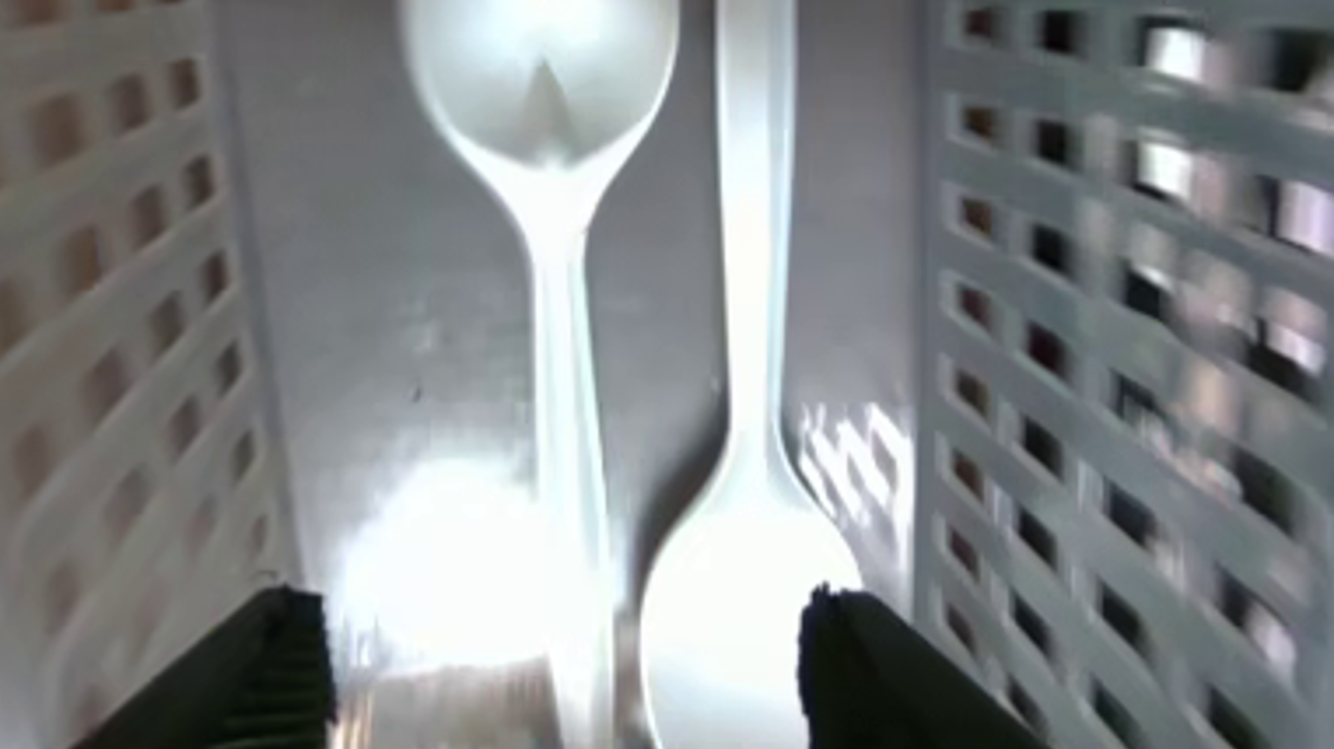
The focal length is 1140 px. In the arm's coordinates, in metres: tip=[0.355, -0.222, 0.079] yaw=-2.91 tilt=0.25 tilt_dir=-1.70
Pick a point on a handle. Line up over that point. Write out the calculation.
Handle: pixel (568, 453)
Going straight down, the gripper lands at: (498, 339)
Offset right in the picture ≈ 0.012 m
Offset up in the picture ≈ -0.019 m
Picture right, in the arm's axes = (cos(yaw), sin(yaw)) = (cos(-2.91), sin(-2.91)) = (-0.973, -0.230)
Picture up, in the arm's axes = (-sin(yaw), cos(yaw)) = (0.230, -0.973)
Move = offset right × picture right + offset up × picture up = 0.012 × (-0.973, -0.230) + (-0.019) × (0.230, -0.973) = (-0.016, 0.016) m
Target = tip + move = (0.355, -0.222) + (-0.016, 0.016) = (0.339, -0.206) m
Length of the move = √((-0.016)² + 0.016²) = 0.023 m
Lined up already (within 0.02 m)? 0.023 ≥ 0.02, so no
